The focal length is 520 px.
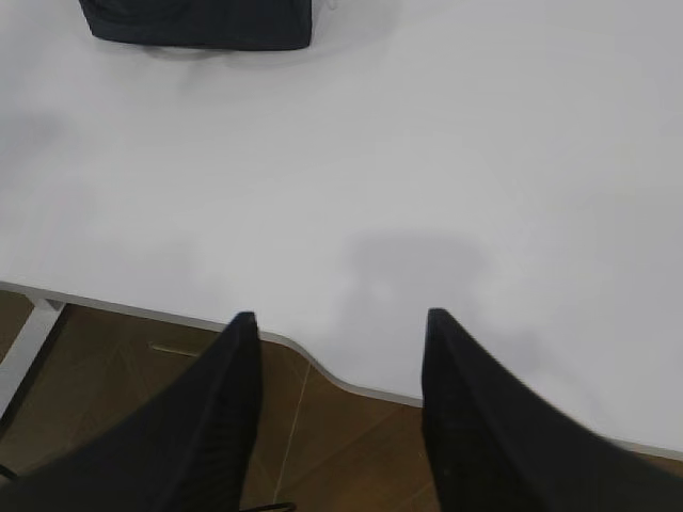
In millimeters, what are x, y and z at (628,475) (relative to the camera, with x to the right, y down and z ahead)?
(33, 28, 62)

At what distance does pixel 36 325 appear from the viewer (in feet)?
3.970

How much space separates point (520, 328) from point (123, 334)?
1.087m

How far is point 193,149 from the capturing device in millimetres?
486

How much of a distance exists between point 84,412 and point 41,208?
2.788 feet

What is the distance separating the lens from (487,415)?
7.7 centimetres

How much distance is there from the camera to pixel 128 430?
0.074 metres

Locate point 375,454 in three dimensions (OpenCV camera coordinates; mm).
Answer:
(67, 465, 1124)

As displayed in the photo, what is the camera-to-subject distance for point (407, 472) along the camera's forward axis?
110.5 centimetres

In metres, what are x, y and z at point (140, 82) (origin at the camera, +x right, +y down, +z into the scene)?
(-0.209, -0.159, 0.542)

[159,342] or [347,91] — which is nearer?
[347,91]

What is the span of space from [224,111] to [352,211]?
0.582ft

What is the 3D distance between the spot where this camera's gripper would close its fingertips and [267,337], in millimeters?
278

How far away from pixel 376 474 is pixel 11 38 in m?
0.988

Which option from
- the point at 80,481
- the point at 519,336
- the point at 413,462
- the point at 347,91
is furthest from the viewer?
the point at 413,462

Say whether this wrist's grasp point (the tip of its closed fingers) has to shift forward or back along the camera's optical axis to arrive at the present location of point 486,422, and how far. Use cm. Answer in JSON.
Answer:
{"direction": "back", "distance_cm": 4.6}

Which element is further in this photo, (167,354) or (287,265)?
(167,354)

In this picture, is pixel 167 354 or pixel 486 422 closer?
pixel 486 422

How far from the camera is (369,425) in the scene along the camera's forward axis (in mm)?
1157

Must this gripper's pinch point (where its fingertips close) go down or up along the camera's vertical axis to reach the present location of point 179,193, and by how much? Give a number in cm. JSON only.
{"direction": "up", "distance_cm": 6.3}

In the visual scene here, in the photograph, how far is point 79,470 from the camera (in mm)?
63

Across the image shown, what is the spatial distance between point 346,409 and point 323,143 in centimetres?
83.5

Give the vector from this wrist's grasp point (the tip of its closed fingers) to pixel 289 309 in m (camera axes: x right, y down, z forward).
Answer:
(-0.039, 0.029, 0.269)

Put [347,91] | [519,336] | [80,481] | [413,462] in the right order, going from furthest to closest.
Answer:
1. [413,462]
2. [347,91]
3. [519,336]
4. [80,481]

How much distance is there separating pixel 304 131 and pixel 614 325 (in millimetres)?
307

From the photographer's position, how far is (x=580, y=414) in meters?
0.344

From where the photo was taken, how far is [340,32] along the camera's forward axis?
0.585m
